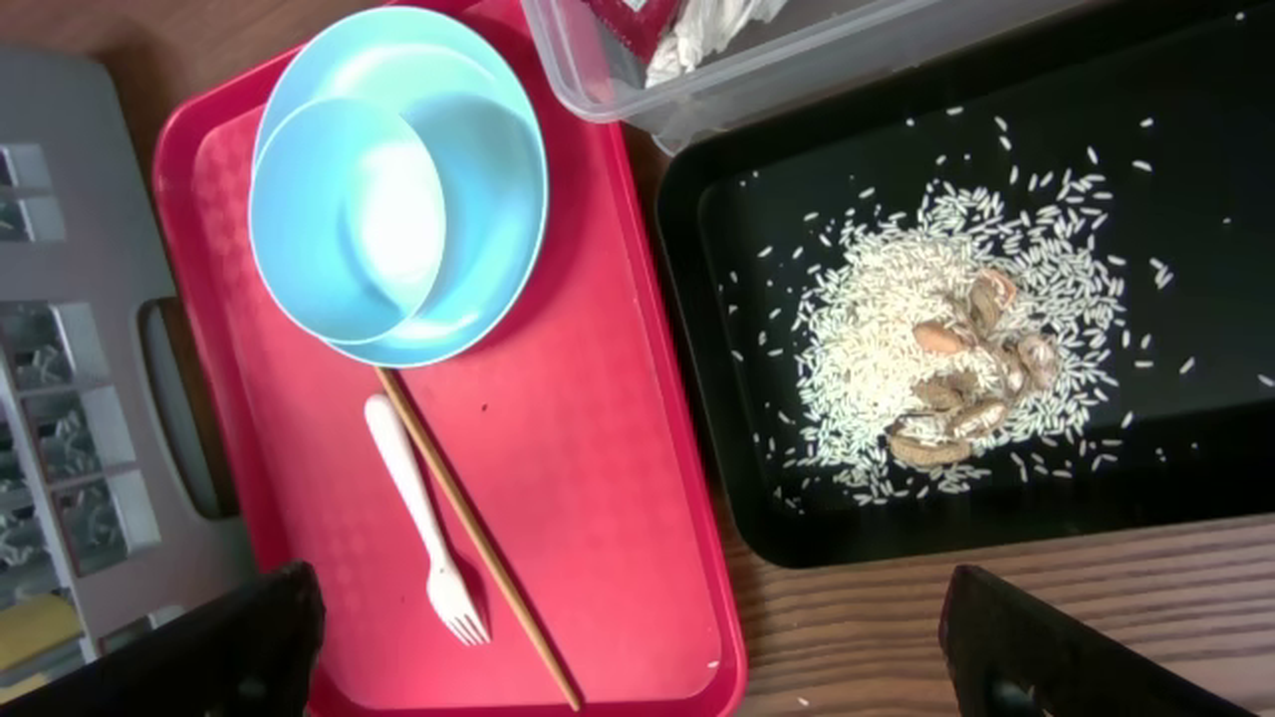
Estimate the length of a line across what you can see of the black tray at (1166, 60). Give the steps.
True span ≈ 19.1 cm
Edges: (958, 57), (1017, 539)
Span in pixels = √((1017 − 958)² + (539 − 57)²) = 486 px
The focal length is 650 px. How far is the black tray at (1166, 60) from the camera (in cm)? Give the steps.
Distance from the camera = focal length × true span / span in pixels = 650 × 19.1 / 486 = 25.5 cm
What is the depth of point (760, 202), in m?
0.299
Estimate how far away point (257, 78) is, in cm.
36.6
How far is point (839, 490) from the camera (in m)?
0.304
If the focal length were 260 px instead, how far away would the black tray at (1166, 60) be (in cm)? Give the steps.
Distance from the camera = focal length × true span / span in pixels = 260 × 19.1 / 486 = 10.2 cm
